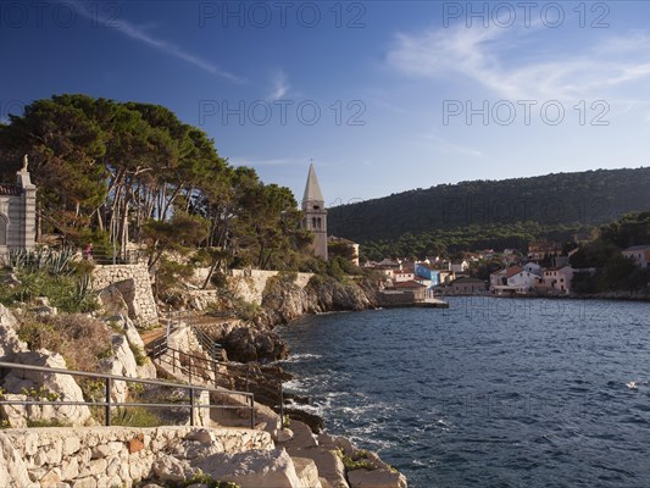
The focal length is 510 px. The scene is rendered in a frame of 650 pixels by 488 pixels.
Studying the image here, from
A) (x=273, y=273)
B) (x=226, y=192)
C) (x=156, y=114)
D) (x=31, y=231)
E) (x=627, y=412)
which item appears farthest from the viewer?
(x=273, y=273)

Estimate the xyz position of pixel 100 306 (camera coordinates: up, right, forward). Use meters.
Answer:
(-1.84, -6.57, 14.92)

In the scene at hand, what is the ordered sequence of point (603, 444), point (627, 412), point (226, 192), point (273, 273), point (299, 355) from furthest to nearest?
point (273, 273)
point (226, 192)
point (299, 355)
point (627, 412)
point (603, 444)

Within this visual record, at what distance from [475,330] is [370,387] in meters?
22.9

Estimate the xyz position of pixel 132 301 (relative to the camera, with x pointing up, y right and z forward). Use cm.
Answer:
(-230, -763, 2020)

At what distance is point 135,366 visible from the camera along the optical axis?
9843 millimetres

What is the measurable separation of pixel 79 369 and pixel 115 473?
3350mm

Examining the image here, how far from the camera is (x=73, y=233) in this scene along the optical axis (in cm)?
2385

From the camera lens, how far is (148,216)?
118 ft

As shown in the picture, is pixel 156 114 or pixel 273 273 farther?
pixel 273 273

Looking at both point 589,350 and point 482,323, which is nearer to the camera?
point 589,350

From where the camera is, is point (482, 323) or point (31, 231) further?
point (482, 323)

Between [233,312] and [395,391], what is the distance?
18.3m

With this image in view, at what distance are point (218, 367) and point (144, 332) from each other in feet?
11.3

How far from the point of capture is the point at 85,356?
8440 mm

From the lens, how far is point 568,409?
1723cm

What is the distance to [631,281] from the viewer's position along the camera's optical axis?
7478 cm

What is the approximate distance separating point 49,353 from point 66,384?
96 cm

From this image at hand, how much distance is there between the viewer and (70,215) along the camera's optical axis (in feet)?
79.6

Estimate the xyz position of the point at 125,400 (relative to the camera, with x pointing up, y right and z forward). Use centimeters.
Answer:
(-261, -333, 849)

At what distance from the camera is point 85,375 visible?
4.99 metres

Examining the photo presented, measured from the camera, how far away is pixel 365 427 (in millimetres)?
15181

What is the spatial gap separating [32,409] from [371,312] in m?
52.8
